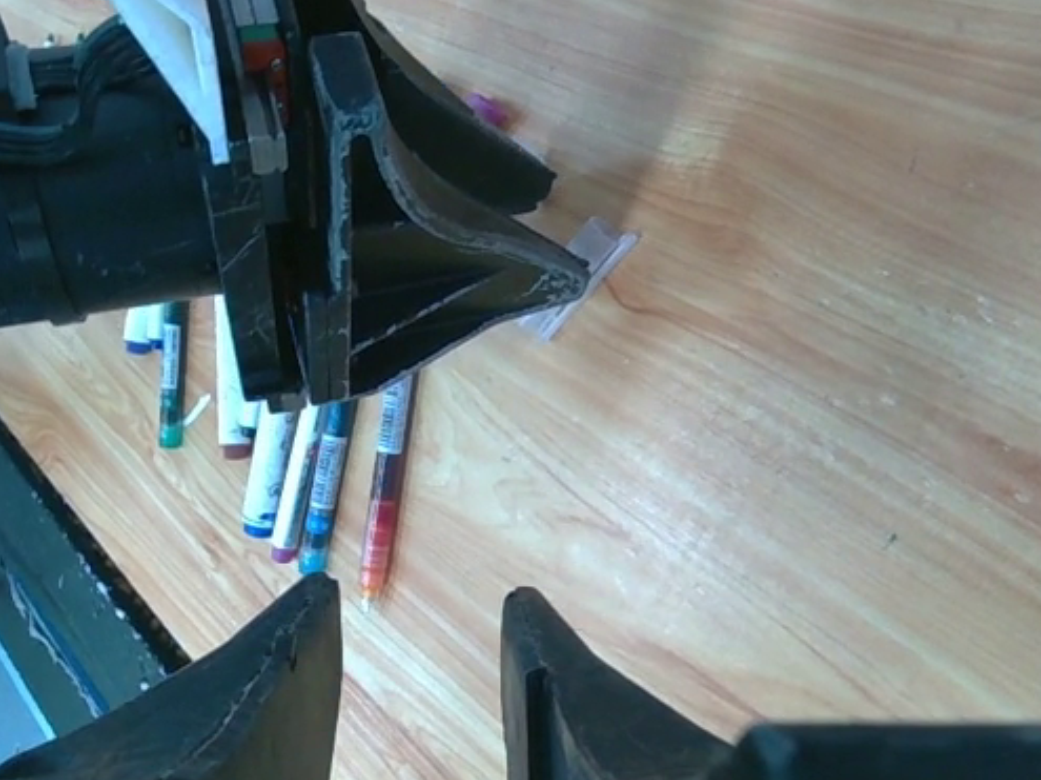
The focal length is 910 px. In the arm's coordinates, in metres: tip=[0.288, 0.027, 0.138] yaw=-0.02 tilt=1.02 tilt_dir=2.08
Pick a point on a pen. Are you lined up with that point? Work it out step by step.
Pen: at (398, 442)
Going straight down, the gripper lands at: (736, 536)
Offset right in the picture: about -0.127 m
Offset up in the picture: about 0.026 m
Picture right, in the arm's axes = (cos(yaw), sin(yaw)) = (cos(-0.02), sin(-0.02)) = (1.000, -0.020)
Picture up, in the arm's axes = (-sin(yaw), cos(yaw)) = (0.020, 1.000)
Move = offset right * picture right + offset up * picture up = -0.127 * (1.000, -0.020) + 0.026 * (0.020, 1.000) = (-0.126, 0.029) m
Target = tip + move = (0.288, 0.027) + (-0.126, 0.029) = (0.162, 0.056) m
Length of the move = sqrt((-0.126)^2 + 0.029^2) = 0.129 m
Lined up (within 0.02 m)? 0.129 >= 0.02, so no
